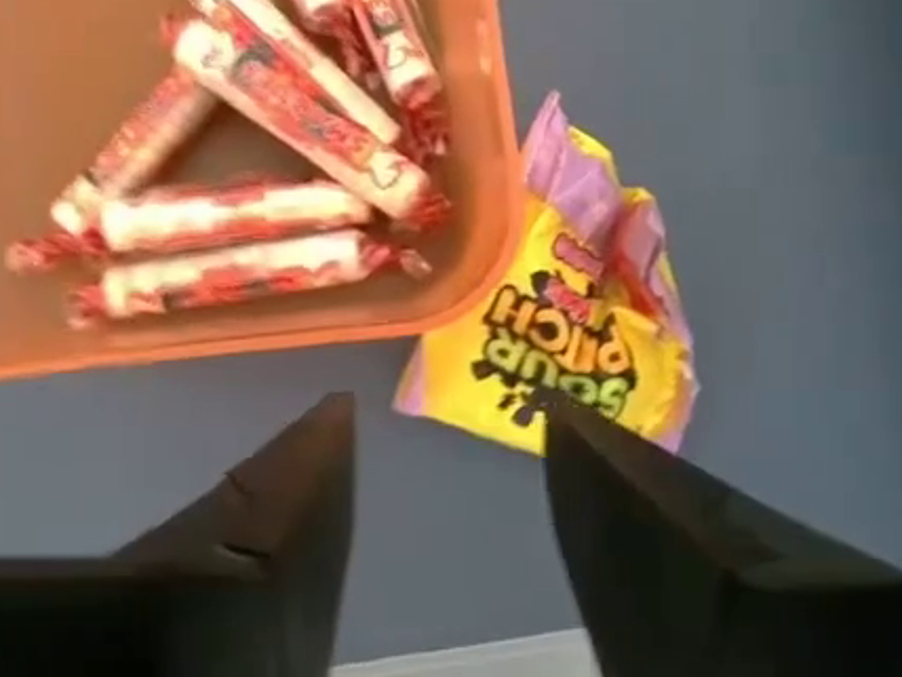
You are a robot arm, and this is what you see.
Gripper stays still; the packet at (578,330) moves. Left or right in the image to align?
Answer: Left
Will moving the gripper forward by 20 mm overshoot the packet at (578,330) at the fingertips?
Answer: No
